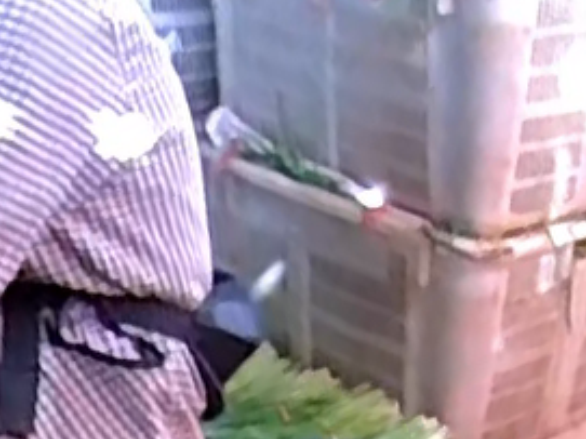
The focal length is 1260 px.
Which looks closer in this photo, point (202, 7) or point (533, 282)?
point (533, 282)

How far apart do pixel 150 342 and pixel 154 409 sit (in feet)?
0.21

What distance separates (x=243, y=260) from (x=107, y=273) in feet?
2.56

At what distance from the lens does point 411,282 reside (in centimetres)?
156.9

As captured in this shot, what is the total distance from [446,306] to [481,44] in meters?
0.33

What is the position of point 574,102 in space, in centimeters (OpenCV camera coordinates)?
(33.6, -14.0, 149.1)

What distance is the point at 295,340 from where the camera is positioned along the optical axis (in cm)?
177.4

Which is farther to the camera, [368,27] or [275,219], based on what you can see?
[275,219]

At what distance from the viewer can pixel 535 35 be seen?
4.592ft

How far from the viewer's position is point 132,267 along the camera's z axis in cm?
107.9

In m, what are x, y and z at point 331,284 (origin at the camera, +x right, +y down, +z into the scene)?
(0.052, 0.087, 1.689)

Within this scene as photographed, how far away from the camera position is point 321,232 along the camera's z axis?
5.525 ft

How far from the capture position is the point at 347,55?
1581 millimetres

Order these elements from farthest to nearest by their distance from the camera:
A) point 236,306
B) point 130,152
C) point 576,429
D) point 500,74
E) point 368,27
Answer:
point 576,429
point 368,27
point 500,74
point 236,306
point 130,152

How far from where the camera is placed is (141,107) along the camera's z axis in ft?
3.47

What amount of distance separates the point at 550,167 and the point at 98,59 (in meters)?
0.68

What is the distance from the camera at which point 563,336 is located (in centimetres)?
165.1

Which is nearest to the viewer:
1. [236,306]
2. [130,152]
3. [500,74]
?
[130,152]

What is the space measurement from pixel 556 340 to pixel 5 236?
0.89m

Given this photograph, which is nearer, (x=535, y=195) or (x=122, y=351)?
(x=122, y=351)

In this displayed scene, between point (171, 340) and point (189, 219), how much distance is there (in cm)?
10.8

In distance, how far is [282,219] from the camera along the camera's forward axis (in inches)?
68.36

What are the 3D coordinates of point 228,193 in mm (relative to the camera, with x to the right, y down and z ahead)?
(-92, -37, 1810)
